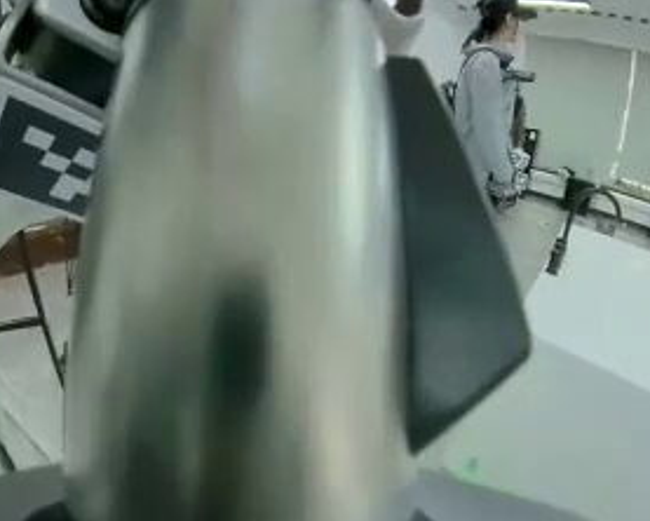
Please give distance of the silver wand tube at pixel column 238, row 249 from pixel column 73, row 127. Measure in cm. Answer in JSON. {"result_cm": 6.6}
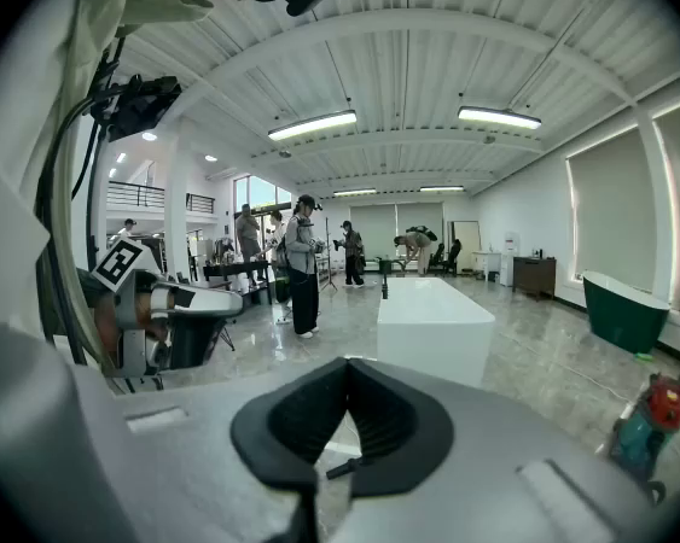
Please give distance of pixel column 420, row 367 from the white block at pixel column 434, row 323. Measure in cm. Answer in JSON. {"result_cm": 29.9}
